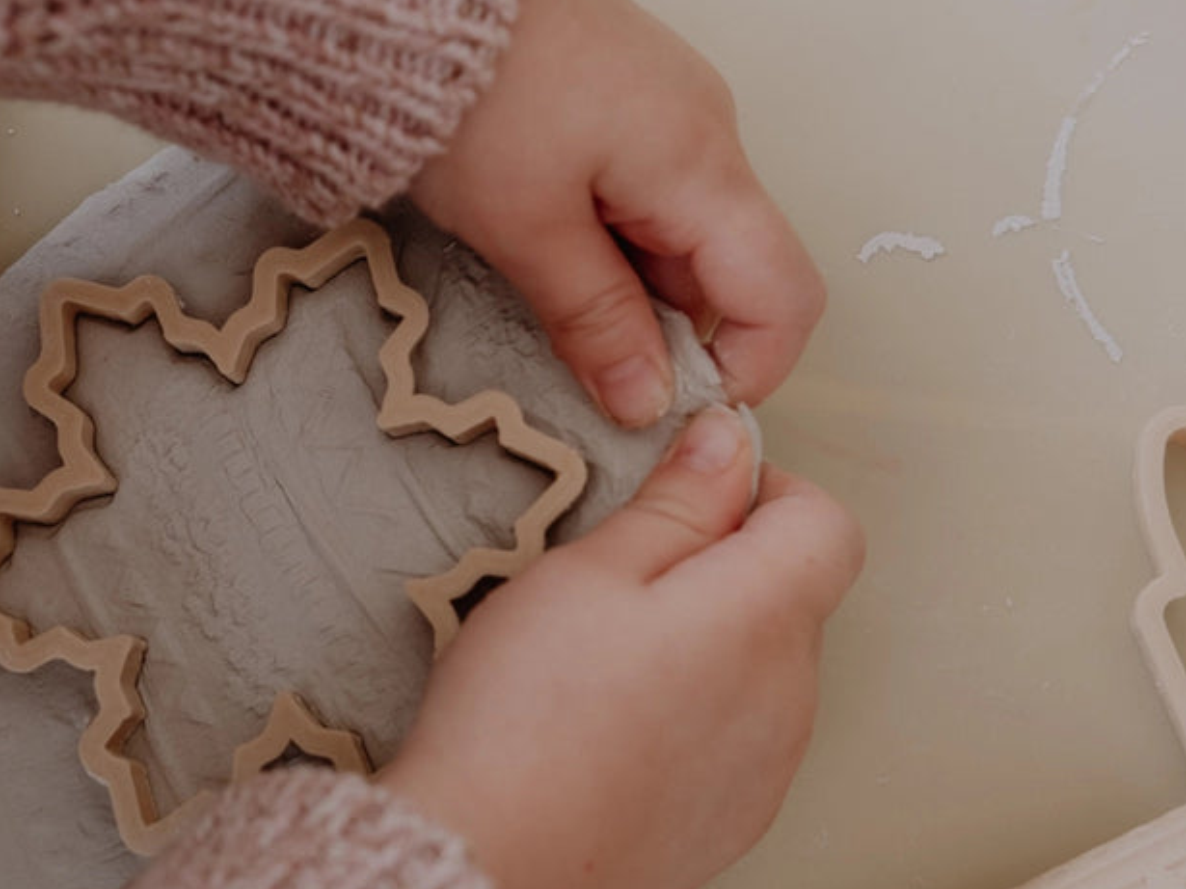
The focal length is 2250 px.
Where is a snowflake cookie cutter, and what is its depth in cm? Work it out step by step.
Position in the image: (99, 481)
Edges: (8, 670), (429, 323)
Size in pixels = √((429 − 8)² + (670 − 323)²) = 546 px
Real size ≈ 8.1 cm
Distance = focal length × real size ÷ size in pixels = 2250 × 8.1 ÷ 546 = 33.4 cm
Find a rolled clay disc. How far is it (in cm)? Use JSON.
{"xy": [203, 521], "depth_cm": 33.8}
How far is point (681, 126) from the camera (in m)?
0.316
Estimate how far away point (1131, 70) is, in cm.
36.4
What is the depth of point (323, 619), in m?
0.331
